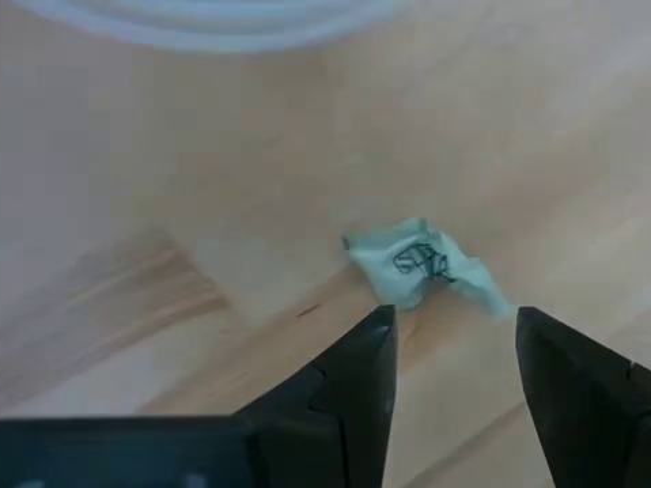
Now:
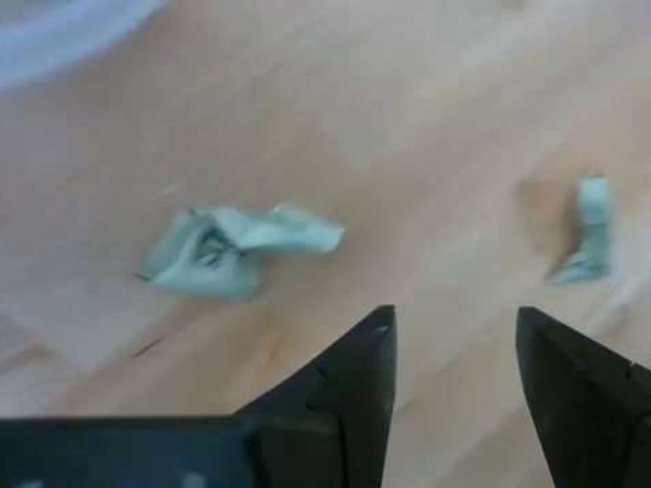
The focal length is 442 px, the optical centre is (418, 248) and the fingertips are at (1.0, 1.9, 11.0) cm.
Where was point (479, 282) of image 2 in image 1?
[618, 283]
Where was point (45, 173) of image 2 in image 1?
[254, 136]
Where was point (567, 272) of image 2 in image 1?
out of view
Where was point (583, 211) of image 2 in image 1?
out of view
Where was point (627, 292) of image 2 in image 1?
out of view
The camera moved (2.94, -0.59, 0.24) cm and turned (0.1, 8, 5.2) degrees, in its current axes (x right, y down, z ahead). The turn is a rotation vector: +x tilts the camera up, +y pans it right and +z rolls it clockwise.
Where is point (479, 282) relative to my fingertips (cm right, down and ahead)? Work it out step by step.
Match in image 1: (618, 283)
Lens distortion: small
Without the rotation = (618, 283) rotated by (-0.1, -8, -5.2) degrees = (550, 267)
Parallax in x = 550 - 479 = 71 px
Pixels from centre = 550 - 418 = 132 px
Depth = (focal length * move right - pixels from centre * move ahead) / parallax = (442 * 2.94 - 132 * 0.24) / 71 = (1299.48 - 31.68) / 71 = 1267.8 / 71 = 17.9 cm
Right of the camera = (x - centre x) * depth / focal length = (479 - 418) * 17.9 / 442 = 2.5 cm
Down from the camera = (y - centre y) * depth / focal length = (282 - 248) * 17.9 / 442 = 1.4 cm
From the fingertips = (right, down, depth) - fingertips = (2.5, 1.4, 17.9) - (1.0, 1.9, 11.0) = (1.5, -0.5, 6.9) cm
Between the fingers? no
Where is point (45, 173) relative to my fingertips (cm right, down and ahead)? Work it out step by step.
Match in image 1: (254, 136)
Lens distortion: small
Without the rotation = (254, 136) rotated by (-0.1, -8, -5.2) degrees = (169, 149)
Parallax in x = 169 - 45 = 124 px
Pixels from centre = 169 - 418 = -249 px
Depth = (focal length * move right - pixels from centre * move ahead) / parallax = (442 * 2.94 - (-249) * 0.24) / 124 = (1299.48 - (-59.76)) / 124 = 1359.24 / 124 = 11.0 cm
Right of the camera = (x - centre x) * depth / focal length = (45 - 418) * 11.0 / 442 = -9.3 cm
Down from the camera = (y - centre y) * depth / focal length = (173 - 248) * 11.0 / 442 = -1.9 cm
From the fingertips = (right, down, depth) - fingertips = (-9.3, -1.9, 11.0) - (1.0, 1.9, 11.0) = (-10.3, -3.8, 0.0) cm
Between the fingers? no
